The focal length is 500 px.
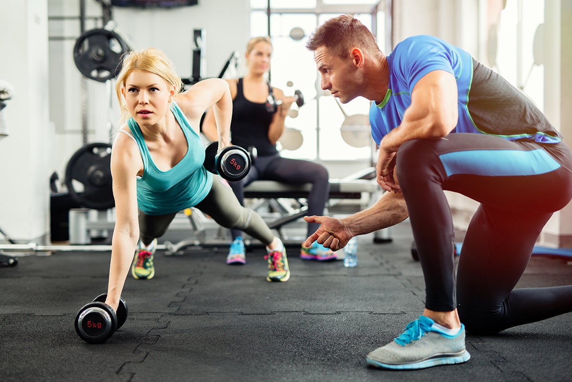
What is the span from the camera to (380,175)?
52.2 inches

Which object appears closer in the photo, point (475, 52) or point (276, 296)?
point (276, 296)

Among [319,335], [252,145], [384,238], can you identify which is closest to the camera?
[319,335]

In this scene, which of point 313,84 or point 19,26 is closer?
point 19,26

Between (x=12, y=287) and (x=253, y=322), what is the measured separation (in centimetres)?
129

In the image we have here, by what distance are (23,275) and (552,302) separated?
94.2 inches

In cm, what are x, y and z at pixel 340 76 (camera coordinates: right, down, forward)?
(14, -31, 135)

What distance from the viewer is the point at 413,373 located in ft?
3.90

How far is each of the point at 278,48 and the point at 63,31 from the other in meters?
2.51

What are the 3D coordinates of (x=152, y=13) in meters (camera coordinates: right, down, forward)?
(-1.54, -2.05, 5.84)

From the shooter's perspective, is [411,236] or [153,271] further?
[411,236]

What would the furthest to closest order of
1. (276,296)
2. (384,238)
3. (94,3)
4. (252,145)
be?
(94,3) → (384,238) → (252,145) → (276,296)

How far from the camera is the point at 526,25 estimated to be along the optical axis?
148 inches

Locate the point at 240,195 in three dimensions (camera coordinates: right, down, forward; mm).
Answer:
(-270, 24, 2994)

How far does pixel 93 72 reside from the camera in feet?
12.3

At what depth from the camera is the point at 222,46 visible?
589 cm

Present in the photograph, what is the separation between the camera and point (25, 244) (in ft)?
10.9

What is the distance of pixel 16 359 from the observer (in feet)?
4.28

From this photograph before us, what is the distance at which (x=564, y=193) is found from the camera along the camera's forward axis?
1278 mm

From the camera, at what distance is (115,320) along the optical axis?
1429 mm

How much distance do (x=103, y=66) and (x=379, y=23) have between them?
2.74m

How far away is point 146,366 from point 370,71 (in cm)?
95

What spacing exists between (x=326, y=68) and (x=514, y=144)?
0.52 metres
